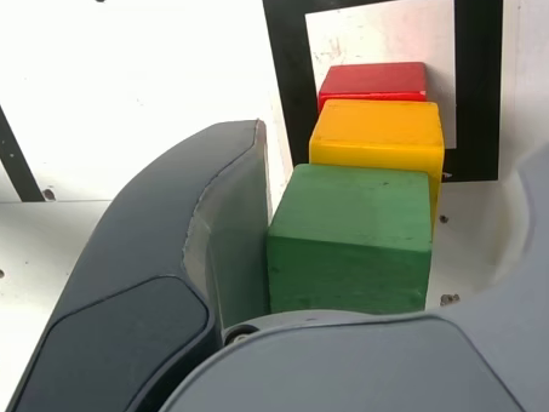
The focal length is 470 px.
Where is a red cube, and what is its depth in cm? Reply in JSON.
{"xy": [366, 80], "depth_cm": 19.1}
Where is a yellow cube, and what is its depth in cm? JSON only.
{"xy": [358, 132], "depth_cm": 15.2}
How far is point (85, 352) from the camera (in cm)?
6.5
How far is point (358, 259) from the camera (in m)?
0.116
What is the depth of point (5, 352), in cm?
41.2
